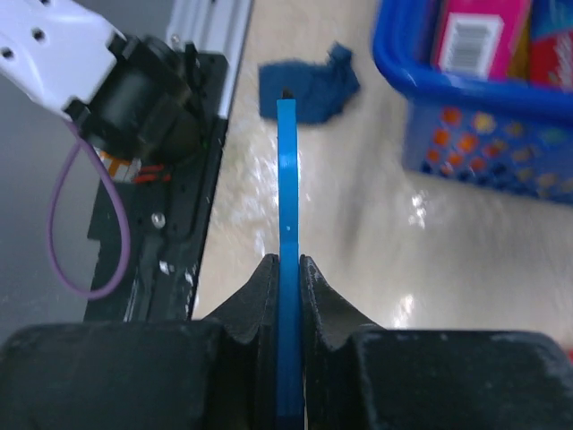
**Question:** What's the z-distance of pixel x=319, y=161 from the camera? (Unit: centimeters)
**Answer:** 34.9 centimeters

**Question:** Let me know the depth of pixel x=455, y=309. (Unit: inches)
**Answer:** 12.2 inches

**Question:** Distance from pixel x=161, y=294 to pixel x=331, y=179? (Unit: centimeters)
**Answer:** 20.4 centimeters

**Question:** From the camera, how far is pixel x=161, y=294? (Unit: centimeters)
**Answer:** 35.2 centimeters

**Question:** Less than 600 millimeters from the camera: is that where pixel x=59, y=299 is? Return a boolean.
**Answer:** true

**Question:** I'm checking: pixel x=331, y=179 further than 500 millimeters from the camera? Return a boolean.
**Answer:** false

